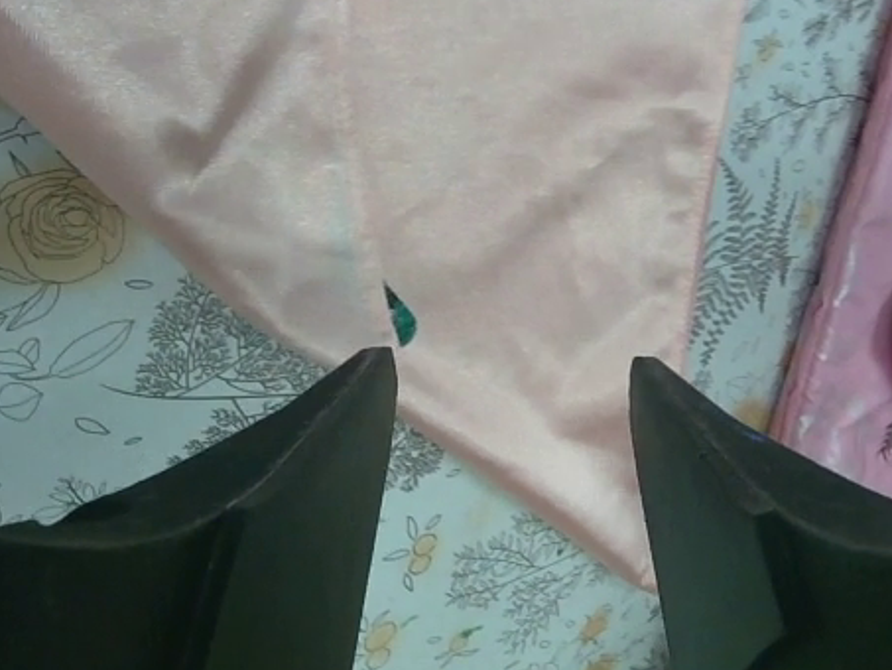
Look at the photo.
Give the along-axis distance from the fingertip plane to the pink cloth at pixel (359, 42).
Approx. 0.093 m.

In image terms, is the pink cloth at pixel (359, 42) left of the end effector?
Yes.

